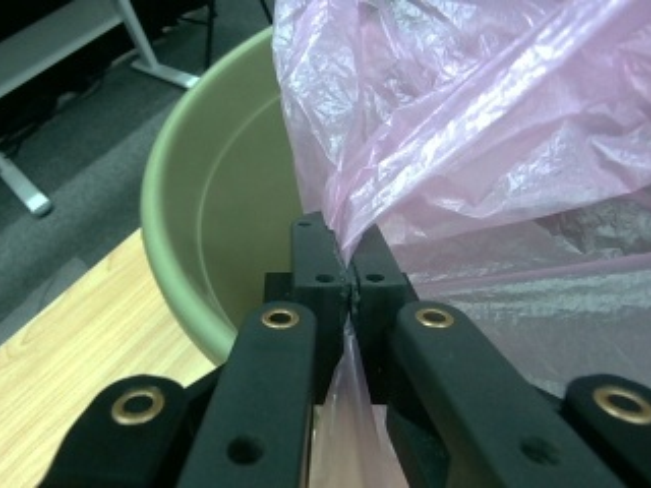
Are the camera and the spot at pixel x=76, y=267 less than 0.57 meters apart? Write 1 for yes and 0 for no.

0

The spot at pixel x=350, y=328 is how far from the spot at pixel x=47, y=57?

1.96 meters.

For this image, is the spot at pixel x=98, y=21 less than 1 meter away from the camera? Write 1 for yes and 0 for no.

0

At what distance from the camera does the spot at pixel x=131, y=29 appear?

1.78 meters.

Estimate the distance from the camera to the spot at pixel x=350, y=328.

0.09 meters.

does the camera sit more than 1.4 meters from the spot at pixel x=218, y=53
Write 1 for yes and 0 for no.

1

